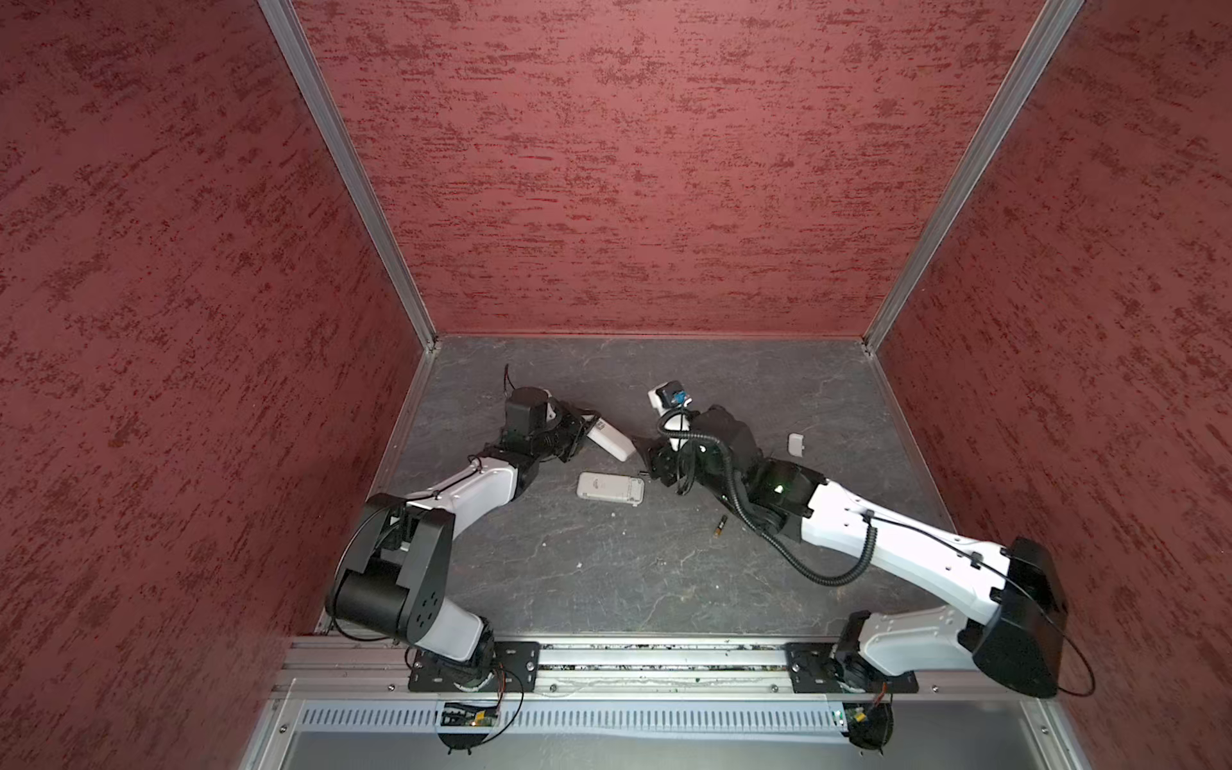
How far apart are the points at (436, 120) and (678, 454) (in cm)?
74.7
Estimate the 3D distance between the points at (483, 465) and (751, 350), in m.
0.811
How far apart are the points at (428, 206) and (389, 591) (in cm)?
81.5
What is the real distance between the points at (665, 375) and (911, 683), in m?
0.747
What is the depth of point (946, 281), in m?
1.007
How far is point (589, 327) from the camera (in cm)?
126.0
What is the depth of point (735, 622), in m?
0.801
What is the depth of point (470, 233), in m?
1.036
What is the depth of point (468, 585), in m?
0.837
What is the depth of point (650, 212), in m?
0.979
